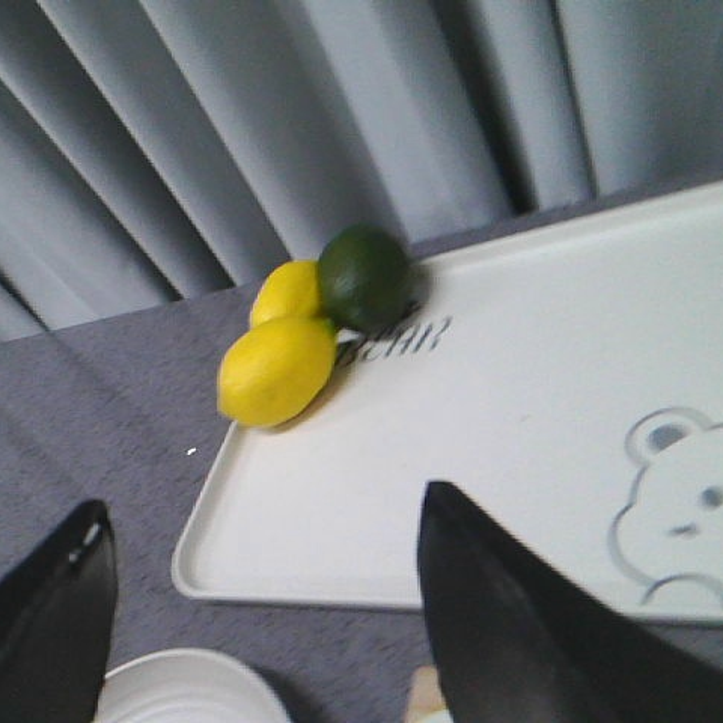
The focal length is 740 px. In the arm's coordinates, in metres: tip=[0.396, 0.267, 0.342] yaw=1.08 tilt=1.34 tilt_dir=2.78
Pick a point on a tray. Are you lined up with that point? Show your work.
Tray: at (503, 467)
Where the gripper would land if it went straight down: below the picture
Error right in the picture: about 0.012 m
Error up in the picture: about 0.199 m
Picture right, in the arm's axes = (cos(yaw), sin(yaw)) = (cos(1.08), sin(1.08)) = (0.471, 0.882)
Picture up, in the arm's axes = (-sin(yaw), cos(yaw)) = (-0.882, 0.471)
Move = error right * picture right + error up * picture up = 0.012 * (0.471, 0.882) + 0.199 * (-0.882, 0.471) = (-0.170, 0.104) m
New position = tip + move = (0.396, 0.267) + (-0.170, 0.104) = (0.226, 0.371) m
Length of the move = sqrt((-0.170)^2 + 0.104^2) = 0.199 m
Lined up (within 0.02 m)? 0.199 >= 0.02, so no
